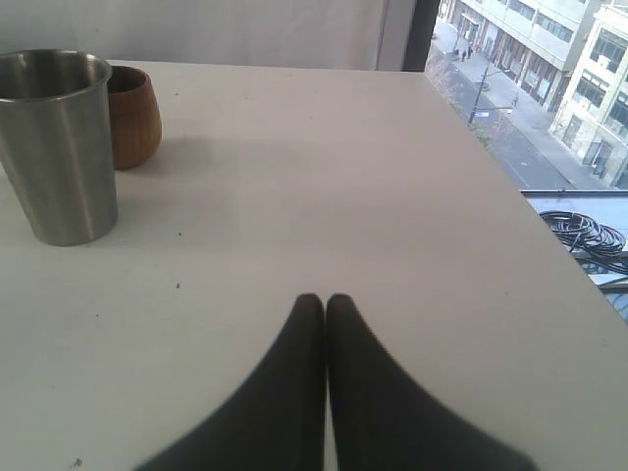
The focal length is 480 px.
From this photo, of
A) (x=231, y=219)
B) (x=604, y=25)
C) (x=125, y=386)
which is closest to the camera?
(x=125, y=386)

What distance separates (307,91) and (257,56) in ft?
0.545

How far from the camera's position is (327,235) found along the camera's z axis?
1.426ft

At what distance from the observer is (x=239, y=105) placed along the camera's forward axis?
2.132 feet

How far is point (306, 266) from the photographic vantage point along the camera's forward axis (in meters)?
0.398

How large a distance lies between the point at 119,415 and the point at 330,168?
333 mm

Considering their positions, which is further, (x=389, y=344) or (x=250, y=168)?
(x=250, y=168)

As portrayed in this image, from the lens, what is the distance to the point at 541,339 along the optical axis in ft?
1.174

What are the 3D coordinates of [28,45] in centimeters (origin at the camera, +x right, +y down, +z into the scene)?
(-43.5, -25.8, 74.8)

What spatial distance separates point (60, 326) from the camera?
1.064 feet

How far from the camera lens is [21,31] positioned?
0.733 meters

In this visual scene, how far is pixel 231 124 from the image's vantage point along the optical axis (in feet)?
1.969

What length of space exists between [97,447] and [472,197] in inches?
15.95

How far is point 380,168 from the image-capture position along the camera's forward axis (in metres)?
0.547

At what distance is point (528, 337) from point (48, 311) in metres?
0.341

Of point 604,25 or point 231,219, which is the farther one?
point 604,25

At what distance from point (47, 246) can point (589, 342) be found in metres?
0.420

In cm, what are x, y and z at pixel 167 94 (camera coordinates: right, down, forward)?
(-19.5, -16.0, 65.2)

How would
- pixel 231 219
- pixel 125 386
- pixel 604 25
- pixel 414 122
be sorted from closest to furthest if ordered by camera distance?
pixel 125 386
pixel 231 219
pixel 414 122
pixel 604 25

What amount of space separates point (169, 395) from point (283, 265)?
0.139 metres

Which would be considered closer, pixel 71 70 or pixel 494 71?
pixel 71 70

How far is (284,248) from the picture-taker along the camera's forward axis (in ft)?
1.356

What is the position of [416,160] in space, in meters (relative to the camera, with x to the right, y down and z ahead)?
(0.122, -0.063, 0.571)
